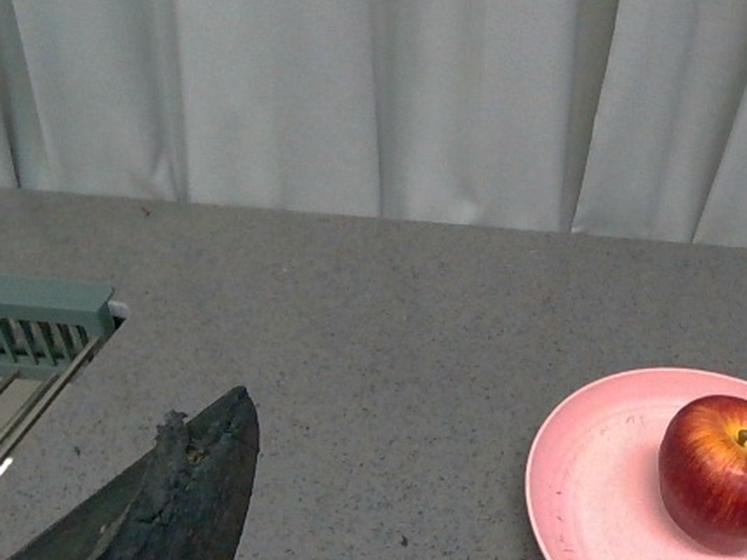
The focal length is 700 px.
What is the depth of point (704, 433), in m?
0.387
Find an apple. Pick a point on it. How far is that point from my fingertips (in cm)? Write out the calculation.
Where the fingertips would meet: pixel (544, 409), depth ≈ 10.2 cm
Apple: pixel (732, 472), depth ≈ 37.0 cm
Ahead = object depth − fingertip depth = 37.0 − 10.2 = 26.8 cm
Right of the fingertips ≈ 12.8 cm
Down from the fingertips ≈ 8.3 cm
Distance = √(ahead² + right² + down²) = √(26.8² + 12.8² + 8.3²) = 30.8 cm
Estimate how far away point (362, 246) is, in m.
0.695
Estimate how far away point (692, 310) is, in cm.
62.6
